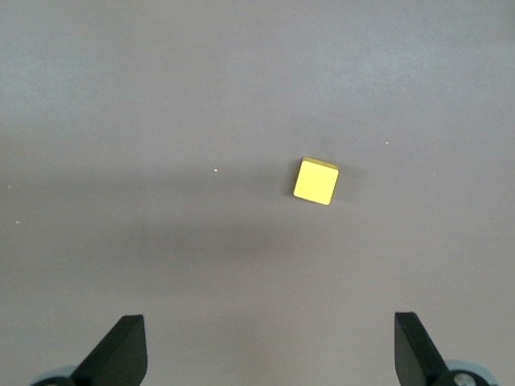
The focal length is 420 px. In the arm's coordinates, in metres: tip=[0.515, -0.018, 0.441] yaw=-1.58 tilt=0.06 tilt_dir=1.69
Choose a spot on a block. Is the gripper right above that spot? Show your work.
Block: pixel (316, 182)
Going straight down, the gripper lands at: (305, 175)
Gap right in the picture: about 0.015 m
Gap up in the picture: about -0.009 m
Picture right, in the arm's axes = (cos(yaw), sin(yaw)) = (cos(-1.58), sin(-1.58)) = (-0.009, -1.000)
Picture up, in the arm's axes = (-sin(yaw), cos(yaw)) = (1.000, -0.009)
Move = gap right * picture right + gap up * picture up = 0.015 * (-0.009, -1.000) + (-0.009) * (1.000, -0.009) = (-0.009, -0.015) m
Goal = tip + move = (0.515, -0.018) + (-0.009, -0.015) = (0.506, -0.033) m
Distance to move = sqrt((-0.009)^2 + (-0.015)^2) = 0.017 m
Lined up (within 0.02 m)? 0.017 < 0.02, so yes
